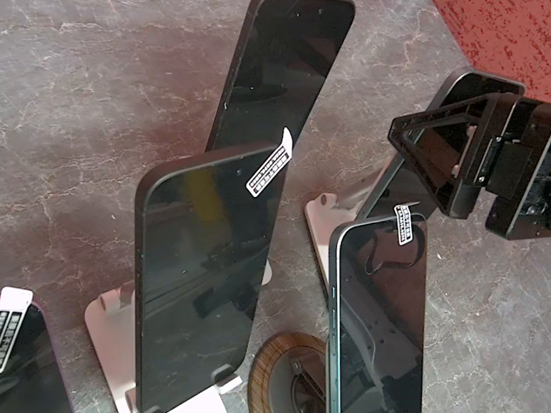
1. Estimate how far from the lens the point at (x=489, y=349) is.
45.2 cm
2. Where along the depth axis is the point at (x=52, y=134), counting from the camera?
31.4 cm
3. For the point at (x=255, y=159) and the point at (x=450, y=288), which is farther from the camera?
The point at (x=450, y=288)
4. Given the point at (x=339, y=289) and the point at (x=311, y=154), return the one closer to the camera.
The point at (x=339, y=289)
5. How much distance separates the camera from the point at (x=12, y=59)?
32.5 cm
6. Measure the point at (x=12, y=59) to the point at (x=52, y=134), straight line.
7.4 cm
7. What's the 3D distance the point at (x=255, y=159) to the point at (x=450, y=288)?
36.1 cm
